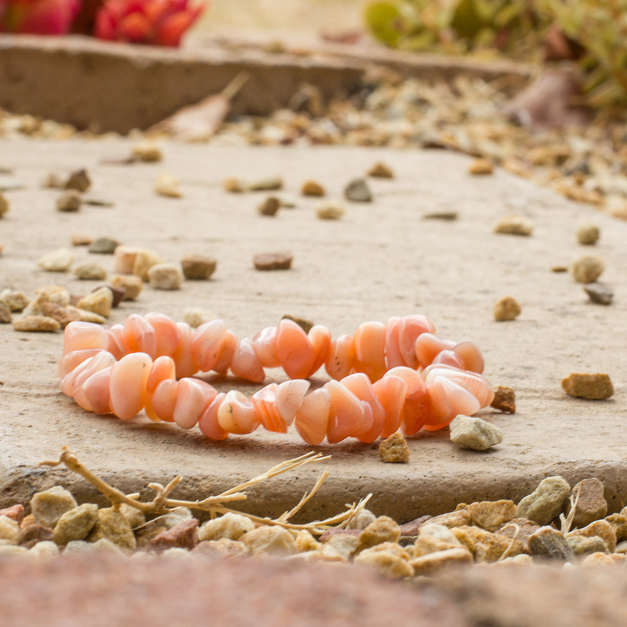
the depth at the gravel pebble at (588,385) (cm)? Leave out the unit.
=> 24.2
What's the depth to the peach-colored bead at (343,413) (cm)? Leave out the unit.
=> 21.2
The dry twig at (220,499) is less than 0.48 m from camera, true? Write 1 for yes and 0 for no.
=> 1
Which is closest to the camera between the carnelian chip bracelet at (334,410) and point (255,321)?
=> carnelian chip bracelet at (334,410)
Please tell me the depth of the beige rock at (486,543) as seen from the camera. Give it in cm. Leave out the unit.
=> 19.3
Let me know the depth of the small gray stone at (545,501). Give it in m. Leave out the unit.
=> 0.206
